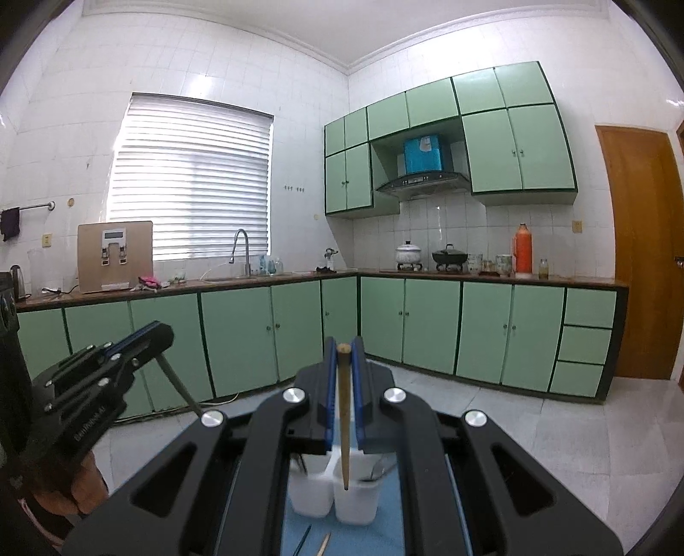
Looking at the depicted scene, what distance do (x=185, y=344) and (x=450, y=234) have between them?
224.2cm

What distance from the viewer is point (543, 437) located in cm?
89.9

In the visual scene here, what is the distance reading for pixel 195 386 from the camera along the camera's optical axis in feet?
4.40

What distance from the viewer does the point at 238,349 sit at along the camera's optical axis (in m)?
1.54

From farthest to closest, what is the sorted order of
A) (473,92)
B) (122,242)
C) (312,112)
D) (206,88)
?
(312,112)
(206,88)
(473,92)
(122,242)

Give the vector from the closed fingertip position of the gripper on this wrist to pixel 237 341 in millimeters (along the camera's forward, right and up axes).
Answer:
(1405, -674, -346)

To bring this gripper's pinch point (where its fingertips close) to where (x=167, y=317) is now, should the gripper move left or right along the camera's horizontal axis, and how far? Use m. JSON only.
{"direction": "left", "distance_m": 0.989}

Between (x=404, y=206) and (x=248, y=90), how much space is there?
6.505 ft

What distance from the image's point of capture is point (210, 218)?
187.3 cm

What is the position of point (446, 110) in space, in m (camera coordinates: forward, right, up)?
(1.628, 0.806, 1.327)

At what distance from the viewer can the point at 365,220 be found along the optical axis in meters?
2.91

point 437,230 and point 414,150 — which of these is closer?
point 414,150

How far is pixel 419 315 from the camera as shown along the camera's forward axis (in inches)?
75.76

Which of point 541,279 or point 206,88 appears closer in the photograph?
point 541,279

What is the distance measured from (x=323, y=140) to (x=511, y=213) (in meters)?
2.07

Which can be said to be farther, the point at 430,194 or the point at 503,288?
the point at 430,194

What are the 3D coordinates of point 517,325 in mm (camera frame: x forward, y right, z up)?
(1389, 1101, -285)

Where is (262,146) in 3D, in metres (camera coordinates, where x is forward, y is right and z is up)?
(2.146, -0.756, 1.248)

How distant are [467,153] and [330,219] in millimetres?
1594

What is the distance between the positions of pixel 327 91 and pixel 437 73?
53.00 inches

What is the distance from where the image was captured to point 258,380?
1.64m

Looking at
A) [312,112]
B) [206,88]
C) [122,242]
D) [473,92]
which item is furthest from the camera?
[312,112]

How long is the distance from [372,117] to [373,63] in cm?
131.2

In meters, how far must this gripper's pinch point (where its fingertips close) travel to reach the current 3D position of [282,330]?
1.72

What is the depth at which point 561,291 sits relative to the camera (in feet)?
3.83

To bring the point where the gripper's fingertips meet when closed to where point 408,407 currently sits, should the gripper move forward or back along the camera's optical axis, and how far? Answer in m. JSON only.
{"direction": "back", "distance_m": 0.059}

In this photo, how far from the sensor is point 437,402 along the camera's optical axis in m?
1.49
